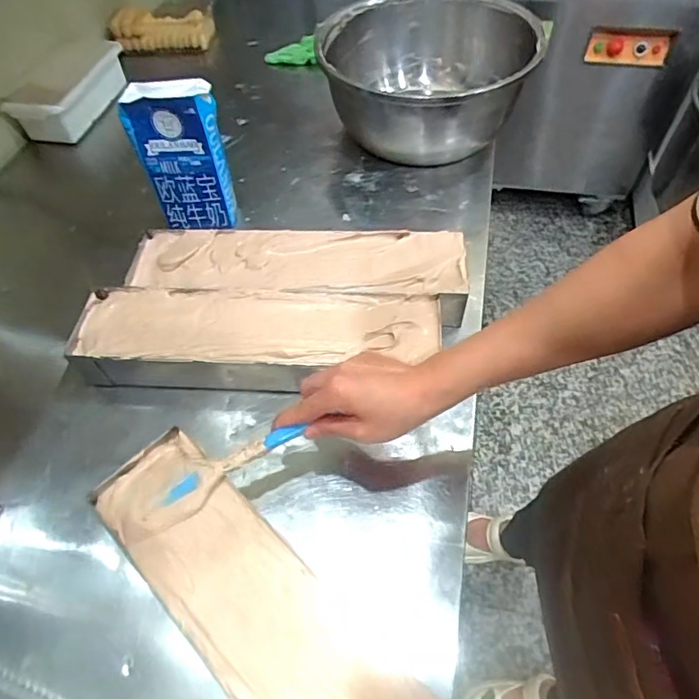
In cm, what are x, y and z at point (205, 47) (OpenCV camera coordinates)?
(-30.3, -63.5, 105.6)

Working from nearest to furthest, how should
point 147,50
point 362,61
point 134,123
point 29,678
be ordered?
point 29,678 → point 134,123 → point 362,61 → point 147,50

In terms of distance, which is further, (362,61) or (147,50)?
(147,50)

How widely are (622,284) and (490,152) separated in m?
0.547

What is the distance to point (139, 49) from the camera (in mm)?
1086

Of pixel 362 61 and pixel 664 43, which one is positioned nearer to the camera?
pixel 362 61

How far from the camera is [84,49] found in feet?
3.284

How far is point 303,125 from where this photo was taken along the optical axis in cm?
89.8

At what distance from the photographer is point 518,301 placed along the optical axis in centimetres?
167.2

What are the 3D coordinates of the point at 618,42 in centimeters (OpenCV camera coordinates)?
(72.5, -83.0, 135.7)

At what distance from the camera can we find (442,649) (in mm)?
421

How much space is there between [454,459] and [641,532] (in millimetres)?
179

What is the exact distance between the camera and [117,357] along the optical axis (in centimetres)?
54.5

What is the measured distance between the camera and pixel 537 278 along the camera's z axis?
67.67 inches

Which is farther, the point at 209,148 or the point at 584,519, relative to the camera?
the point at 209,148

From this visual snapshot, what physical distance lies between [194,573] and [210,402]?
0.207 m

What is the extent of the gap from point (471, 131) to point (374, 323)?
15.20 inches

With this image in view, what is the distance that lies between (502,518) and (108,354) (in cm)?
99.0

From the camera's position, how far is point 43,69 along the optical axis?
3.391 ft

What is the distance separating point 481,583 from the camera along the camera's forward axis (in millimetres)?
1171

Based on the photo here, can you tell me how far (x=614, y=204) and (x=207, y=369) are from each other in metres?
1.731

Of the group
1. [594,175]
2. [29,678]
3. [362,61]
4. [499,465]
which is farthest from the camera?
[594,175]

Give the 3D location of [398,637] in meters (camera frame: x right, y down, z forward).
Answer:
(0.041, 0.245, 0.427)
